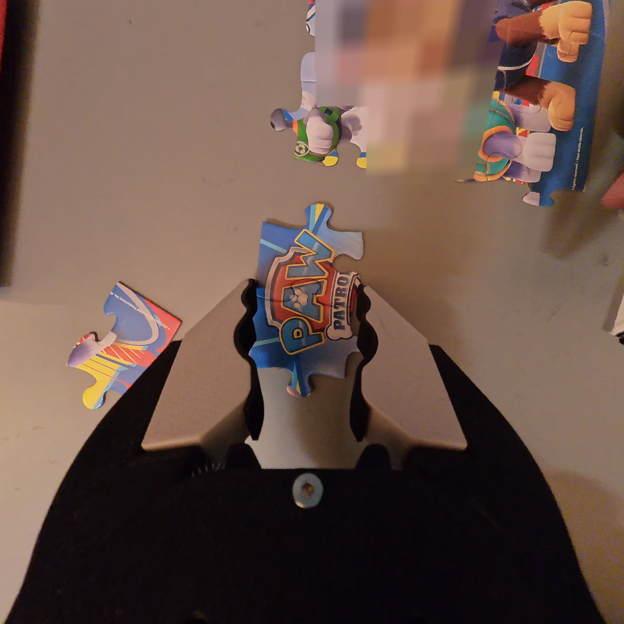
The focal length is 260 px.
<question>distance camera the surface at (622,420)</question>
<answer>Around 0.160 meters.</answer>
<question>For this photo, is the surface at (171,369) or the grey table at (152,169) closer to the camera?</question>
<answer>I'd say the surface at (171,369).</answer>
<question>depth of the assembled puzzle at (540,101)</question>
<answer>Depth: 0.154 meters.</answer>
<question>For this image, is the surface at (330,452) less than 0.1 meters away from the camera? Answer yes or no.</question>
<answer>no</answer>
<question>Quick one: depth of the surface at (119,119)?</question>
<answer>About 0.152 meters.</answer>
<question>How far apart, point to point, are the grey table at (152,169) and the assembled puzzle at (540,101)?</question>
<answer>Straight line: 0.231 meters.</answer>
